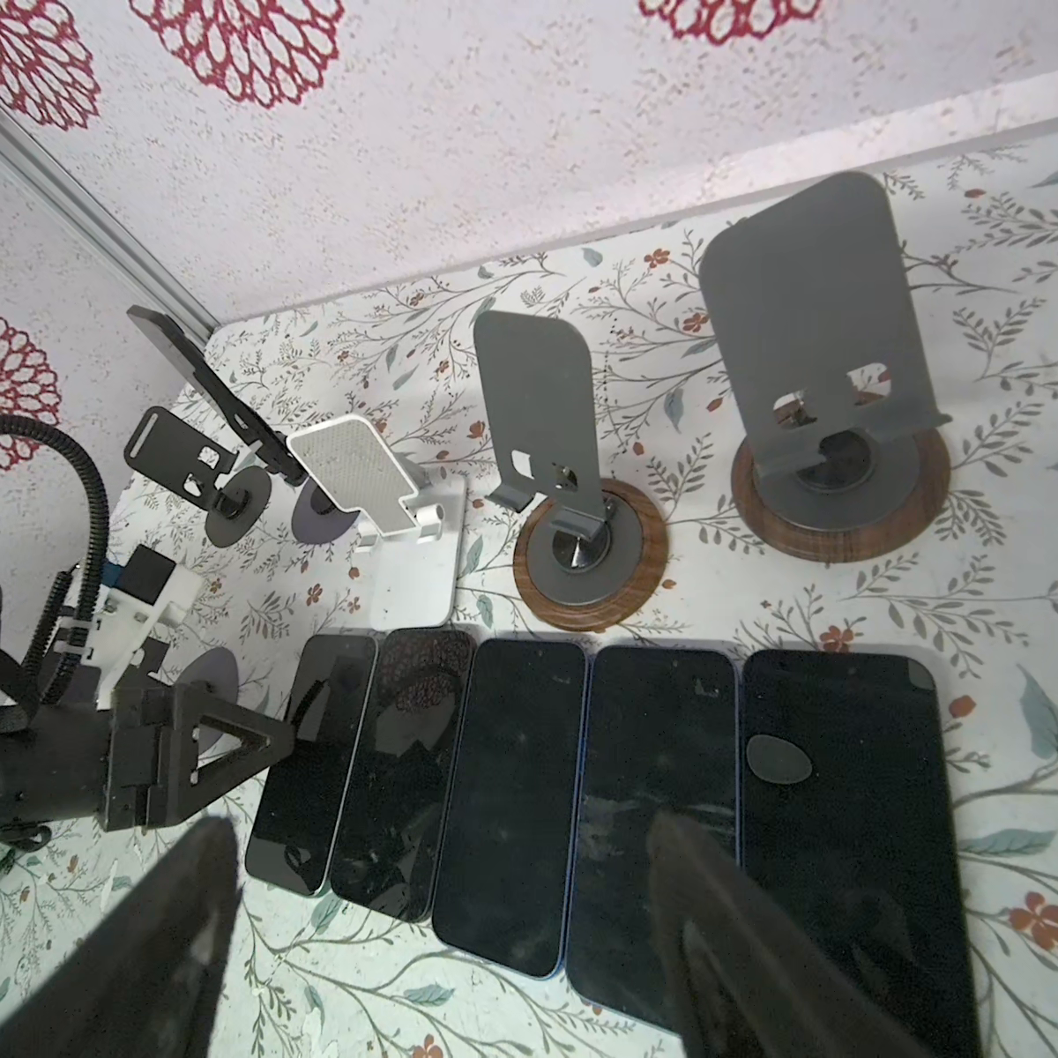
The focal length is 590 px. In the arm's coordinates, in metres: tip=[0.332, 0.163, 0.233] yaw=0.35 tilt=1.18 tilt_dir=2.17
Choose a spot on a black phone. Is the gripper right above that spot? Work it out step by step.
Black phone: at (289, 846)
Going straight down, the gripper lands at: (712, 929)
Error right in the image ≈ -0.235 m
Error up in the image ≈ 0.048 m
Image right, in the arm's axes = (cos(yaw), sin(yaw)) = (cos(0.35), sin(0.35)) = (0.939, 0.343)
Image up, in the arm's axes = (-sin(yaw), cos(yaw)) = (-0.343, 0.939)
Move = error right × image right + error up × image up = -0.235 × (0.939, 0.343) + 0.048 × (-0.343, 0.939) = (-0.237, -0.036) m
New position = tip + move = (0.332, 0.163) + (-0.237, -0.036) = (0.095, 0.127) m
Distance to move = √((-0.237)² + (-0.036)²) = 0.240 m
Lined up (within 0.02 m)? 0.240 ≥ 0.02, so no
